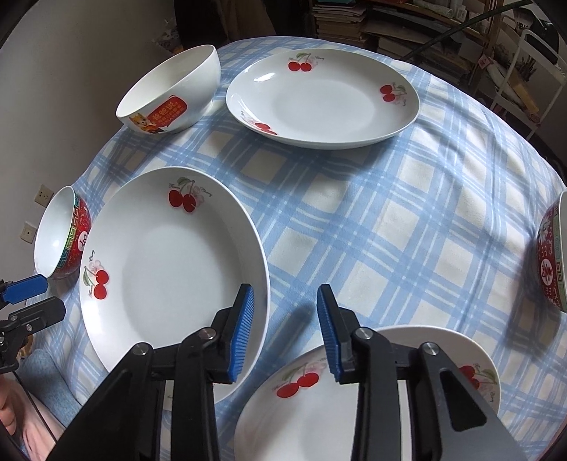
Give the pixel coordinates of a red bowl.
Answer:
(562, 257)

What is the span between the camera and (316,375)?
11.9cm

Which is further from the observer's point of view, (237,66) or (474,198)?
(237,66)

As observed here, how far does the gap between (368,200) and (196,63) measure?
0.261 metres

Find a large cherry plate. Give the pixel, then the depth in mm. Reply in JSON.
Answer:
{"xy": [168, 275], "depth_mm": 165}

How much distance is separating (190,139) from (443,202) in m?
0.242

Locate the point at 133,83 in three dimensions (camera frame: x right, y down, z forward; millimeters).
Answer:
(-688, -677, 707)

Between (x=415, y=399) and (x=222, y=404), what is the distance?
133 millimetres

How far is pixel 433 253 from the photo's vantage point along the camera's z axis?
5.34 inches

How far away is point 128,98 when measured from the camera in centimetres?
20.4

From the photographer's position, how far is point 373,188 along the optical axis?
0.157 m

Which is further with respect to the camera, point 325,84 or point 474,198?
point 325,84

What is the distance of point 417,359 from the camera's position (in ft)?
0.198

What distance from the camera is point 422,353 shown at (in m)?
0.060

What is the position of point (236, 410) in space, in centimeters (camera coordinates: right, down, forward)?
(-3.3, 12.6, 12.0)

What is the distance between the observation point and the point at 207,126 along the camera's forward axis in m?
0.209

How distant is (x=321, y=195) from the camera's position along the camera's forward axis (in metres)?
0.163

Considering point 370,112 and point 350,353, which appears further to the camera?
point 370,112

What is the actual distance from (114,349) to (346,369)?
0.631ft

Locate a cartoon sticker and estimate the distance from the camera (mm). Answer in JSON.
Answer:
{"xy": [167, 113], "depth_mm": 177}
